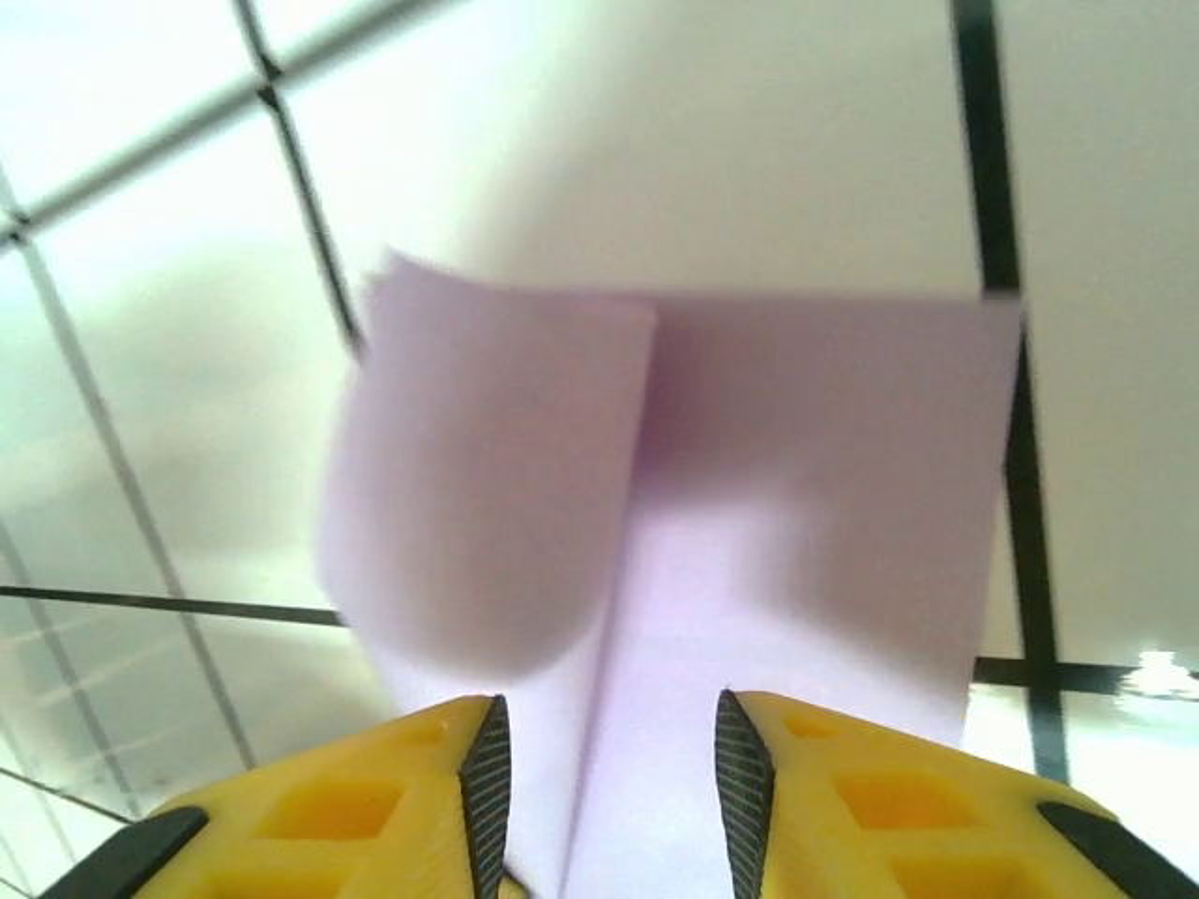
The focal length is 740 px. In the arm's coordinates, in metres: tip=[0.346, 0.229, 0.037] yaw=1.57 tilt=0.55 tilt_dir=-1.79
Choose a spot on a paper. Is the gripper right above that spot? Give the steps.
Paper: at (572, 532)
Going straight down, the gripper lands at: (699, 629)
Gap right in the image ≈ -0.022 m
Gap up in the image ≈ 0.013 m
Image right, in the arm's axes = (cos(yaw), sin(yaw)) = (cos(1.57), sin(1.57)) = (0.001, 1.000)
Image up, in the arm's axes = (-sin(yaw), cos(yaw)) = (-1.000, 0.001)
Move = gap right * image right + gap up * image up = -0.022 * (0.001, 1.000) + 0.013 * (-1.000, 0.001) = (-0.013, -0.022) m
Target = tip + move = (0.346, 0.229) + (-0.013, -0.022) = (0.333, 0.207) m
Distance to move = sqrt((-0.013)^2 + (-0.022)^2) = 0.026 m
Lined up (within 0.02 m)? 0.026 >= 0.02, so no
